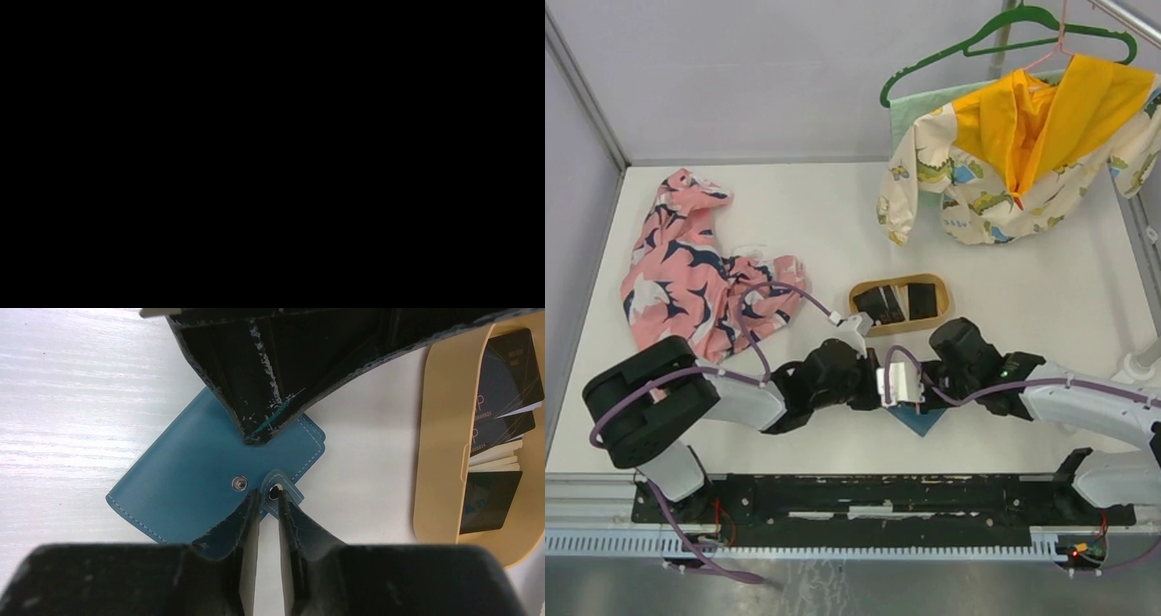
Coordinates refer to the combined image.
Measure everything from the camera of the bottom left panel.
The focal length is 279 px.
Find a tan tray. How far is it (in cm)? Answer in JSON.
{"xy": [444, 436], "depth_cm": 18.1}
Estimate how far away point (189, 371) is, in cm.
14.8
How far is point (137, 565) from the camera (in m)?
0.033
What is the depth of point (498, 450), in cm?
21.4
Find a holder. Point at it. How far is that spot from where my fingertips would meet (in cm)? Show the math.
Where the fingertips would meet: pixel (267, 494), depth: about 15.0 cm
Holder: pixel (187, 488), depth: about 14.6 cm
Forward = object depth - fingertip depth = 14.6 - 15.0 = -0.4 cm
Right of the fingertips: about -4.2 cm
Down from the fingertips: about -0.3 cm
Total distance = sqrt(forward^2 + right^2 + down^2) = sqrt((-0.4)^2 + (-4.2)^2 + (-0.3)^2) = 4.2 cm
